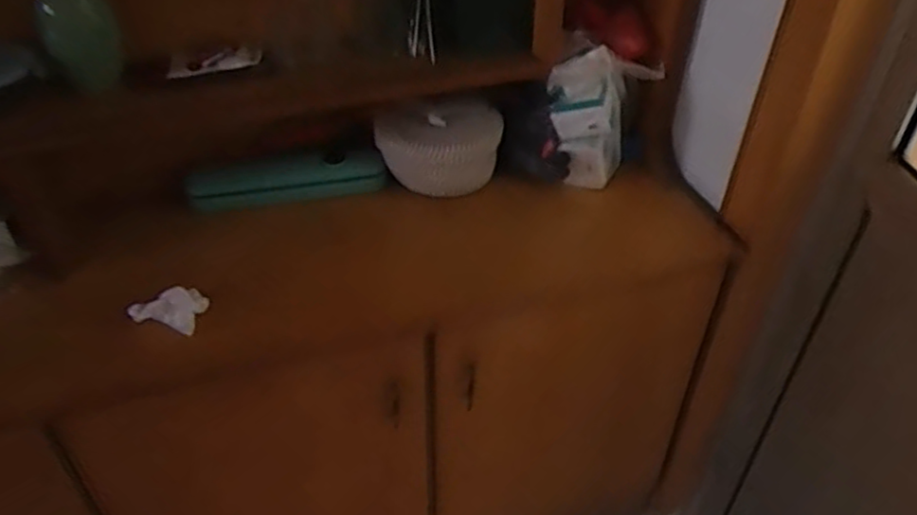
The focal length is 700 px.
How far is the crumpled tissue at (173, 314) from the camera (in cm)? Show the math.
Edges: (127, 308), (195, 326)
True size ~ 9.5 cm
Apparent size = sqrt((195 - 127)**2 + (326 - 308)**2) = 70 px
Depth = focal length * true size / apparent size = 700 * 9.5 / 70 = 95.0 cm
